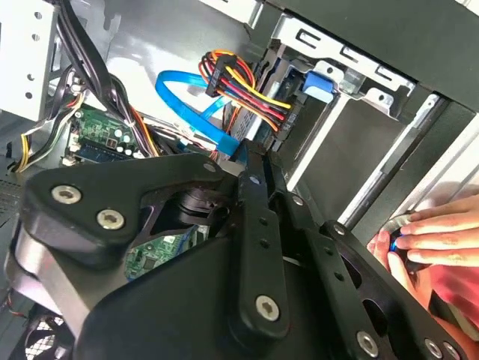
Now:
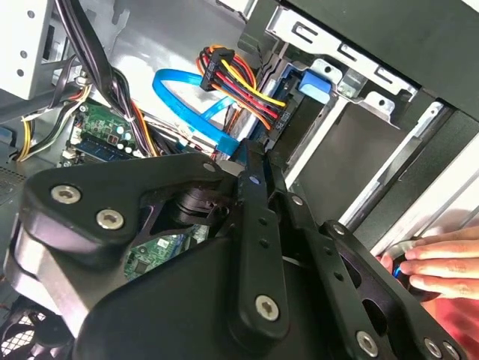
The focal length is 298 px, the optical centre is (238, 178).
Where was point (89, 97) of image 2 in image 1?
[84, 103]
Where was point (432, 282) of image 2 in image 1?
[428, 255]
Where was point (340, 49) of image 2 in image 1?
[342, 52]
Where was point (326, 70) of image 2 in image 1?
[328, 71]
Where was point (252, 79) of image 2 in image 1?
[251, 78]
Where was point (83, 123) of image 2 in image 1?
[80, 129]
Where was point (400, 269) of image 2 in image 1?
[396, 244]
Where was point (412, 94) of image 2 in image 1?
[410, 89]
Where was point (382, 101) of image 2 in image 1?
[382, 96]
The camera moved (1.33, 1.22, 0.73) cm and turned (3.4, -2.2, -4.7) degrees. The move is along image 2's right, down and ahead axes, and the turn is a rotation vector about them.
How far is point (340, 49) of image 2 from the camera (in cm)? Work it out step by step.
In image 1: (342, 52)
Lens distortion: small
With the camera's turn undone = (342, 52) rotated by (-3.4, 2.2, 4.7) degrees = (362, 80)
Shift in y = 80 - 49 = 31 px
Pixels from centre = 80 - 178 = -98 px
Depth = (focal length × move down - pixels from centre × move ahead) / shift = (298 × 1.22 - (-98) × 0.73) / 31 = (363.56 - (-71.54)) / 31 = 435.1 / 31 = 14.0 cm
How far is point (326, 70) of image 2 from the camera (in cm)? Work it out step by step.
In image 1: (328, 71)
Lens distortion: small
With the camera's turn undone = (328, 71) rotated by (-3.4, 2.2, 4.7) degrees = (347, 97)
Shift in y = 97 - 70 = 27 px
Pixels from centre = 97 - 178 = -81 px
Depth = (focal length × move down - pixels from centre × move ahead) / shift = (298 × 1.22 - (-81) × 0.73) / 27 = (363.56 - (-59.13)) / 27 = 422.69 / 27 = 15.7 cm
